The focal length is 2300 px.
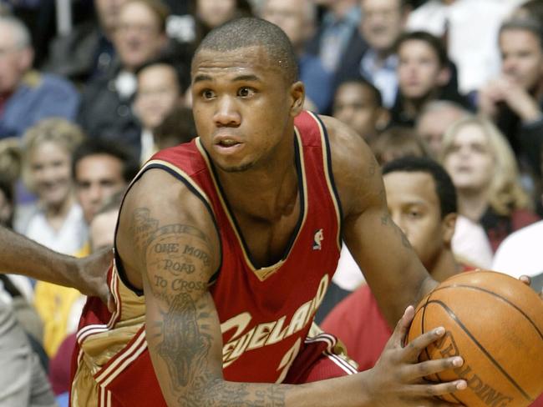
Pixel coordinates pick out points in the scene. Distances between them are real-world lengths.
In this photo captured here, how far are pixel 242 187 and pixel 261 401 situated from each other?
924 mm

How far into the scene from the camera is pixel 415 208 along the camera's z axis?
432 inches

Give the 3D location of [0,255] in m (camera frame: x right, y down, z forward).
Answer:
(-1.00, 0.19, 8.50)

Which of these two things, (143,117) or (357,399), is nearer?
(357,399)

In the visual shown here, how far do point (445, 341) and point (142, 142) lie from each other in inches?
426

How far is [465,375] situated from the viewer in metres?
6.80

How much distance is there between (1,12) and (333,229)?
12.8 m

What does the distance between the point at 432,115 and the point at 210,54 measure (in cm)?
831

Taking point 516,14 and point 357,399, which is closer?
point 357,399

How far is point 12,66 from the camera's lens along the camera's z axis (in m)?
18.8

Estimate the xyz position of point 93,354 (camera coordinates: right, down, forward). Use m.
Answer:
(-0.64, 0.54, 8.25)

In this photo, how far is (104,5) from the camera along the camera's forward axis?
797 inches

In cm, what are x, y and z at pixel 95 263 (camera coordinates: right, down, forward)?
(-65, 23, 855)

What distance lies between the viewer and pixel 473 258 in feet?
42.3

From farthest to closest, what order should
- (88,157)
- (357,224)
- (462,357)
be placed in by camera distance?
(88,157) > (357,224) > (462,357)

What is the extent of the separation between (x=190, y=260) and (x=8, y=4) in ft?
50.3

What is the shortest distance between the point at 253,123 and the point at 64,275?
1.62m

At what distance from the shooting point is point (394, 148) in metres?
13.8

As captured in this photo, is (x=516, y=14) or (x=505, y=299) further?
(x=516, y=14)

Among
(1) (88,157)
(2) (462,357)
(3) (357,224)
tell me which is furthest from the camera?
(1) (88,157)

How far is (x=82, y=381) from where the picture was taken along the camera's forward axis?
28.1ft

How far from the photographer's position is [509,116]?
15.8 meters

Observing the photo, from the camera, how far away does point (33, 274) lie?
8.62m
